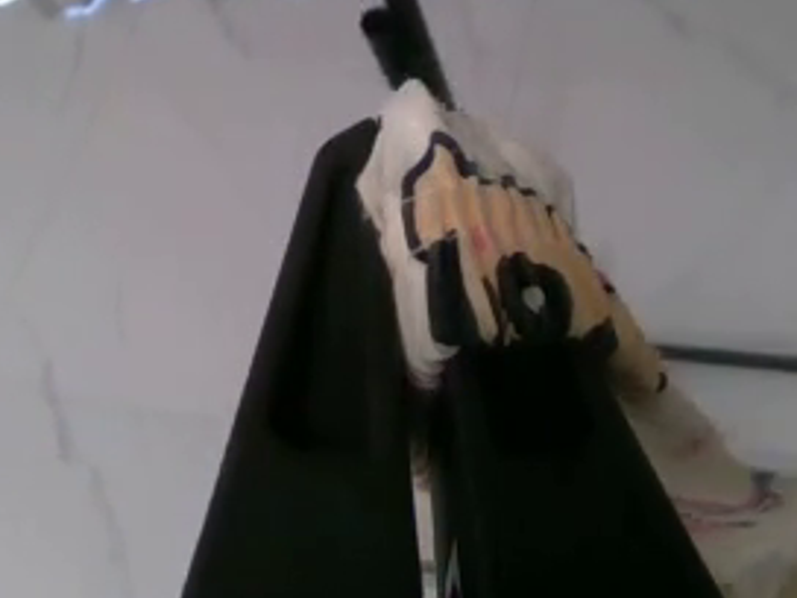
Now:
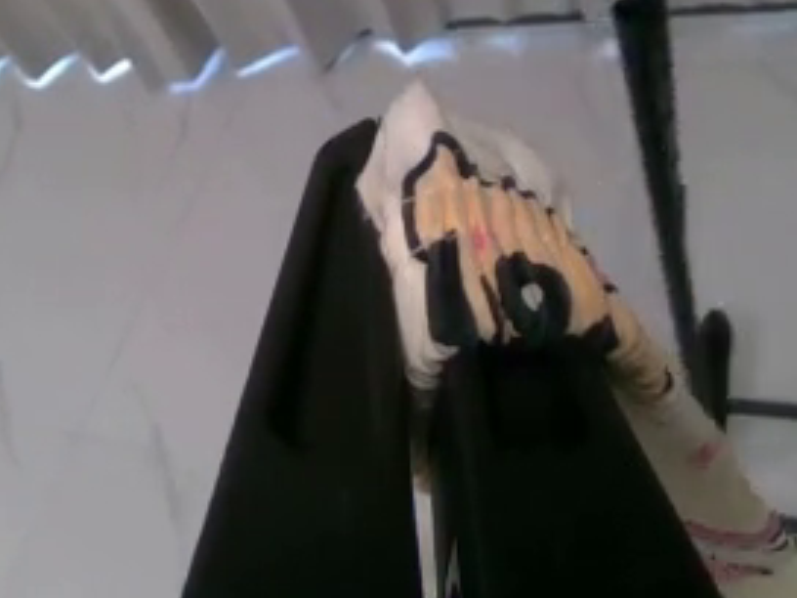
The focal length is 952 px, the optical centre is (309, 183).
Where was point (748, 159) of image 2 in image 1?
[618, 90]
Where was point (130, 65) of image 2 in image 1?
out of view
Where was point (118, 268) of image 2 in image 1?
[14, 202]
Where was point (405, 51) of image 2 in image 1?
out of view
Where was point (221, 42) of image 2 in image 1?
out of view
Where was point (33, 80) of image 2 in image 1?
out of view
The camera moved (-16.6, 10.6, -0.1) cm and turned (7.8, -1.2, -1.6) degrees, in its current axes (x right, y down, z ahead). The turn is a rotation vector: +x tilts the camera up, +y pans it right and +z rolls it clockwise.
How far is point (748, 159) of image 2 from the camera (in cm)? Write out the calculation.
Match in image 1: (618, 90)
Lens distortion: small
With the camera's turn undone = (618, 90) rotated by (-7.8, 1.2, 1.6) degrees = (640, 229)
Disparity in x = 640 - 748 = -108 px
Pixels from centre = 640 - 309 = 331 px
Depth = (focal length * move right - pixels from centre * move ahead) / disparity = (952 * (-16.6) - 331 * (-0.1)) / (-108) = (-15803.2 - (-33.1)) / (-108) = -15770.1 / (-108) = 146.0 cm
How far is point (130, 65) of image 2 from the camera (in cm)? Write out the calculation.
Match in image 1: out of view, so can't triangulate
Depth by eye ~ 220.0 cm
